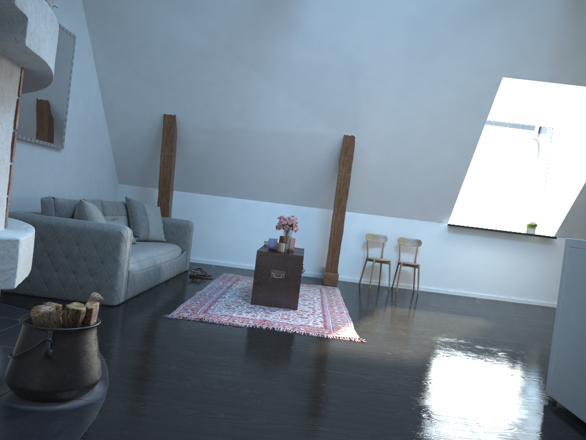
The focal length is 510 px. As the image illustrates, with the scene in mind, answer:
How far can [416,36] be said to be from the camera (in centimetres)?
529

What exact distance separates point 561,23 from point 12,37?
5.08 metres

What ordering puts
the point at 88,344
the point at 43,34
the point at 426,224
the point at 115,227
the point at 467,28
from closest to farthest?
1. the point at 43,34
2. the point at 88,344
3. the point at 115,227
4. the point at 467,28
5. the point at 426,224

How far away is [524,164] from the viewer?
22.3m

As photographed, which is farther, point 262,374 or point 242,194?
point 242,194

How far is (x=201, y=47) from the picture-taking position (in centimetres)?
561

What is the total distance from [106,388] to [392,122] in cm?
462

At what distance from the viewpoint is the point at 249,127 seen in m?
6.23

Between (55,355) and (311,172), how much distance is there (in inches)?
190

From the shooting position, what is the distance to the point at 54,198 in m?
4.14

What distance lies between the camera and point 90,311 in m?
2.18

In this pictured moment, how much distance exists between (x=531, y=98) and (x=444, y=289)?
105 inches

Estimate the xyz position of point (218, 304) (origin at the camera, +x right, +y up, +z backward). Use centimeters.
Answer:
(-64, -73, -439)

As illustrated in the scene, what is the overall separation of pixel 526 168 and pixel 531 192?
1.05m

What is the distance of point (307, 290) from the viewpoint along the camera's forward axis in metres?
5.73

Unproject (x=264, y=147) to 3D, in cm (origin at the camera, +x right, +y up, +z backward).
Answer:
(-36, 91, -640)

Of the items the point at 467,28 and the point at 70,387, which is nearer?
the point at 70,387

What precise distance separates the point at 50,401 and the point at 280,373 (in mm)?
1163

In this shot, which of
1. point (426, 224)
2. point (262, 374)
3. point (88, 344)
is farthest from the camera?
point (426, 224)

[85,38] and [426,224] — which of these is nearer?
[85,38]

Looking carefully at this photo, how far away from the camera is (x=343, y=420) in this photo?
2244 mm

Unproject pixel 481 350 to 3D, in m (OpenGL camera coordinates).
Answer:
(1.44, -1.00, -3.87)

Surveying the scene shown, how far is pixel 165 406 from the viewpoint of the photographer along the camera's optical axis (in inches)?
85.1
